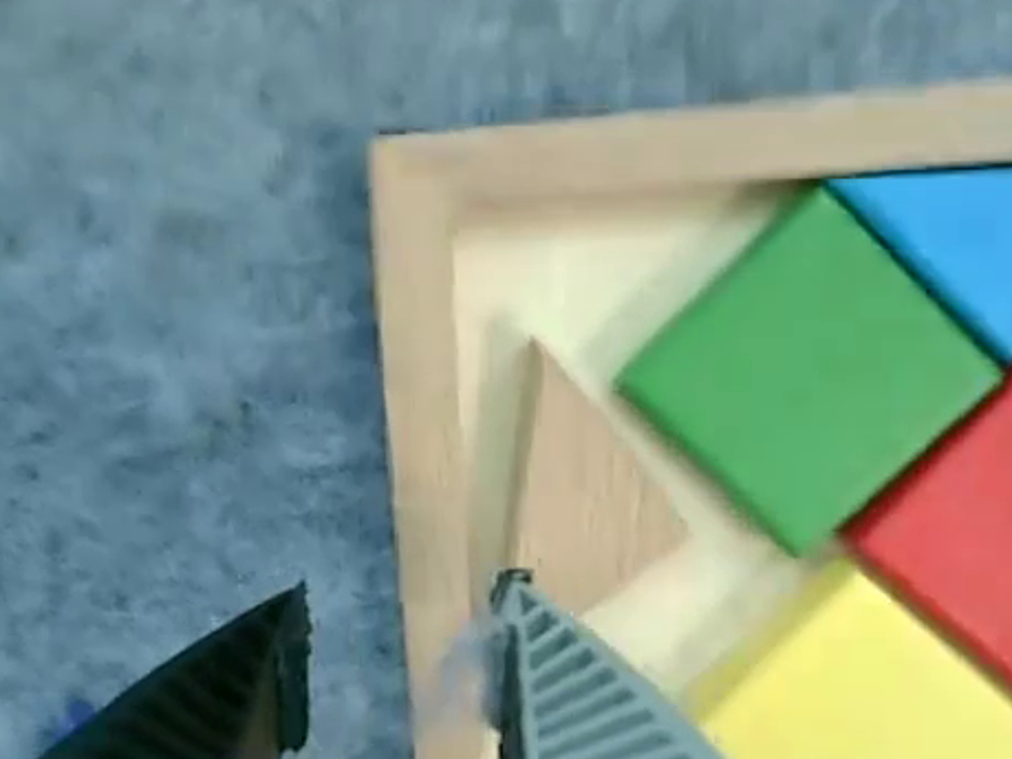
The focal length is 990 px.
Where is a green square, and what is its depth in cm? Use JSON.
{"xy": [810, 362], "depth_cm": 13.1}
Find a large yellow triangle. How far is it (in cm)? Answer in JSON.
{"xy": [860, 757], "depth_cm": 14.0}
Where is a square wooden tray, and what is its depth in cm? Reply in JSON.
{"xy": [413, 376], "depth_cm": 13.6}
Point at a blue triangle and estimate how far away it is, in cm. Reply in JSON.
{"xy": [980, 228], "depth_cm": 12.7}
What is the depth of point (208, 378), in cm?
14.6
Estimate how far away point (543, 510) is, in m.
0.14
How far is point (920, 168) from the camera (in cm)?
12.8
